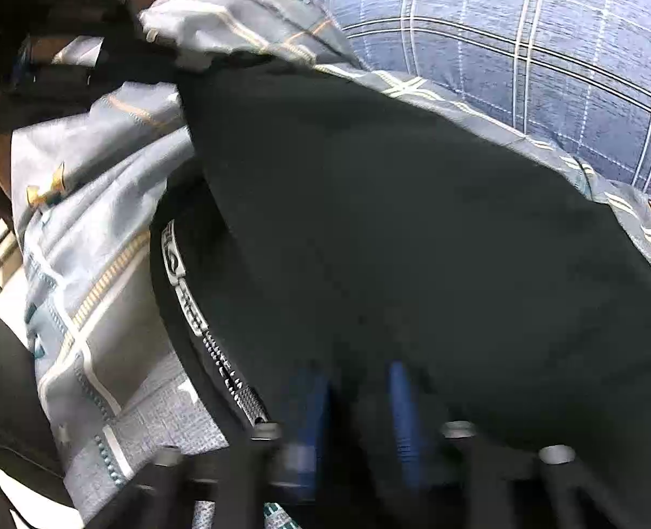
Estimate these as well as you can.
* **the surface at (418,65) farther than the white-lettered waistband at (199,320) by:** 22 centimetres
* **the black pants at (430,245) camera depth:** 12 centimetres
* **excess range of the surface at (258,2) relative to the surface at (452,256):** 27 centimetres
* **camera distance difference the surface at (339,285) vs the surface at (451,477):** 6 centimetres
